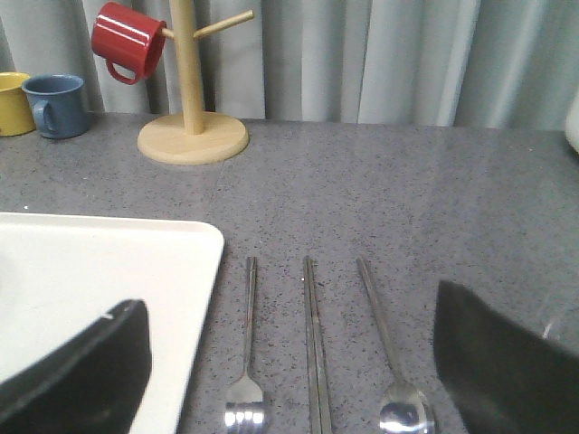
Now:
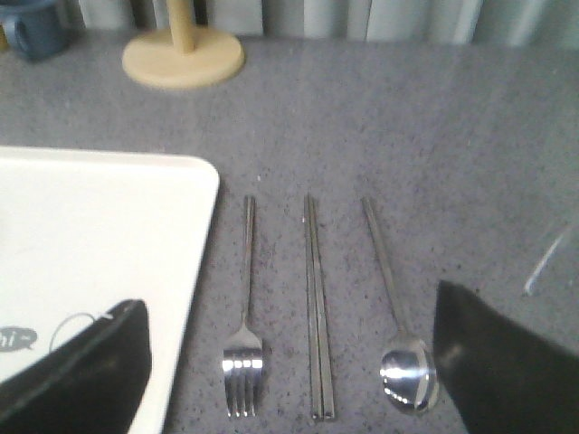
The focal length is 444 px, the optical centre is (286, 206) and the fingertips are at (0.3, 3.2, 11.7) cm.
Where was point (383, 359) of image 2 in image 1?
[381, 411]
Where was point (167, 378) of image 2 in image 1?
[171, 424]
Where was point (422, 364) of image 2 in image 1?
[421, 418]
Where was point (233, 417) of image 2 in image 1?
out of view
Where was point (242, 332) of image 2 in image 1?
[243, 380]
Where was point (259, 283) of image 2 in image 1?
[260, 338]
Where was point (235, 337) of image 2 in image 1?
[237, 386]
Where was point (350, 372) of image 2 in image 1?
[350, 423]
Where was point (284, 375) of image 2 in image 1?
[285, 425]
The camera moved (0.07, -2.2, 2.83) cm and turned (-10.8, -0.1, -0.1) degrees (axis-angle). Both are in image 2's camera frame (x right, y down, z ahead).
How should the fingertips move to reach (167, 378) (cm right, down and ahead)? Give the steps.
In image 1: (171, 424)
Lens distortion: small
With the camera's turn undone = (171, 424) rotated by (10.8, 0.1, 0.1) degrees = (179, 328)
Shift in y = 328 - 378 = -50 px
Pixels from centre = 328 - 206 = 122 px
Depth = (focal length · move down - pixels from centre · move ahead) / shift = (444 · (-2.2) - 122 · 2.83) / (-50) = (-976.8 - 345.26) / (-50) = -1322.06 / (-50) = 26.4 cm
Right of the camera = (x - centre x) · depth / focal length = (167 - 286) · 26.4 / 444 = -7.1 cm
Down from the camera = (y - centre y) · depth / focal length = (378 - 206) · 26.4 / 444 = 10.2 cm
Offset = (right, down, depth) - fingertips = (-7.1, 10.2, 26.4) - (0.3, 3.2, 11.7) = (-7.4, 7.0, 14.7) cm
If I closed now, would that point be between the fingertips? no
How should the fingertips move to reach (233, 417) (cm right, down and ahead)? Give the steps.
In image 1: out of view, so can't triangulate
Depth ≈ 26.5 cm
Right of the camera ≈ -3.1 cm
Down from the camera ≈ 12.4 cm
Offset = (right, down, depth) - fingertips = (-3.1, 12.4, 26.5) - (0.3, 3.2, 11.7) = (-3.4, 9.2, 14.8) cm
If I closed now, would that point be between the fingertips? no
